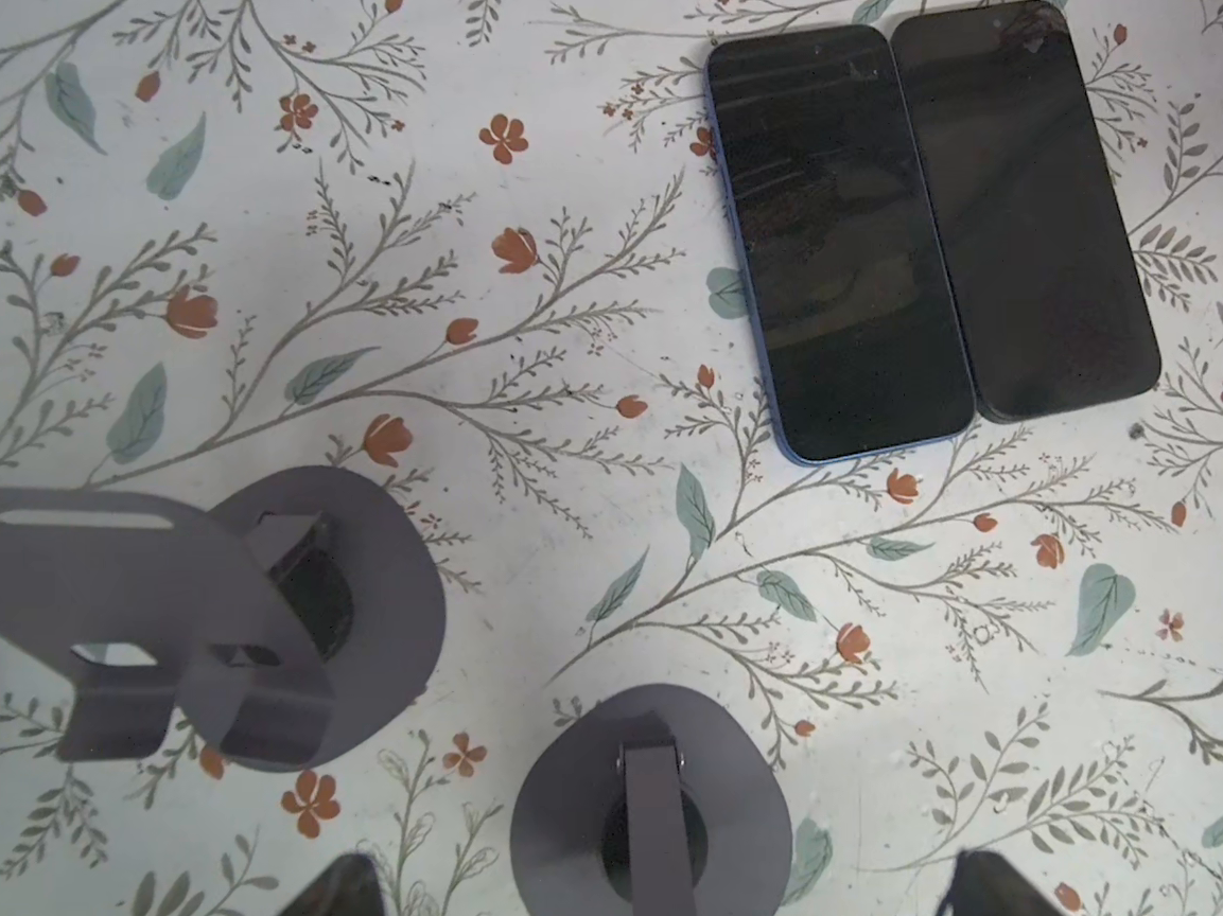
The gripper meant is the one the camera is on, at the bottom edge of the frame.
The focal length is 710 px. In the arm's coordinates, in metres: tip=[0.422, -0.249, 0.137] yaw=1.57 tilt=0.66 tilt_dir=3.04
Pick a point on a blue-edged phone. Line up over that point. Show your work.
Blue-edged phone: at (858, 332)
Spot straight below the gripper: (638, 751)
Error right in the picture ≈ 0.076 m
Error up in the picture ≈ 0.128 m
Picture right, in the arm's axes = (cos(yaw), sin(yaw)) = (cos(1.57), sin(1.57)) = (0.001, 1.000)
Picture up, in the arm's axes = (-sin(yaw), cos(yaw)) = (-1.000, 0.001)
Move = error right × picture right + error up × picture up = 0.076 × (0.001, 1.000) + 0.128 × (-1.000, 0.001) = (-0.128, 0.076) m
New position = tip + move = (0.422, -0.249) + (-0.128, 0.076) = (0.294, -0.173) m
Distance to move = √((-0.128)² + 0.076²) = 0.149 m
Already lined up (within 0.02 m)? 0.149 ≥ 0.02, so no
